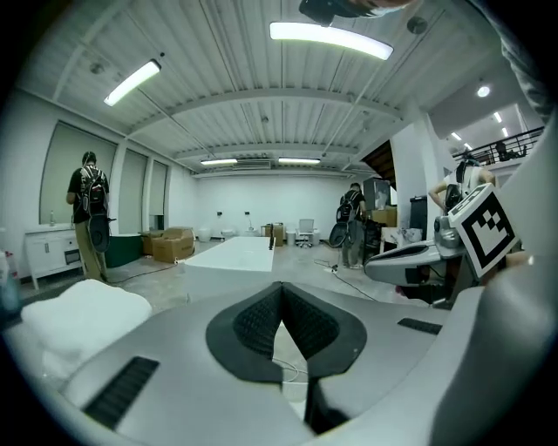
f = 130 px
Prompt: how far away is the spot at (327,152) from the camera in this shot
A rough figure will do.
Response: The camera is 325 cm from the spot at (327,152).

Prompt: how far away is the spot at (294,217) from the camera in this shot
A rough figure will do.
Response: The camera is 491 cm from the spot at (294,217).

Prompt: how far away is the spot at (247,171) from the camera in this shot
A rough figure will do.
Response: The camera is 449 cm from the spot at (247,171).

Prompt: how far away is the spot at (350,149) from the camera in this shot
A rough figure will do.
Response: The camera is 322 cm from the spot at (350,149).

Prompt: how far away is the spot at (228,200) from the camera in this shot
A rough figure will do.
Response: The camera is 494 cm from the spot at (228,200).

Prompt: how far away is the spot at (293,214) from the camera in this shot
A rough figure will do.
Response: The camera is 490 cm from the spot at (293,214).

